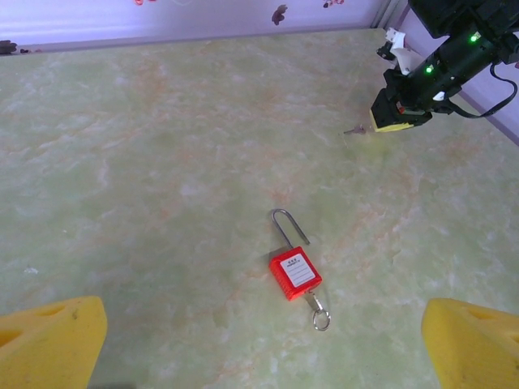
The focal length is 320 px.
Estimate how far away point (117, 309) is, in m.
0.294
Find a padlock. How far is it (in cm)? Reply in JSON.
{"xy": [293, 269], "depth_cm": 33.4}
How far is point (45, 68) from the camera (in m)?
0.454
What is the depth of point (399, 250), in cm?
40.5
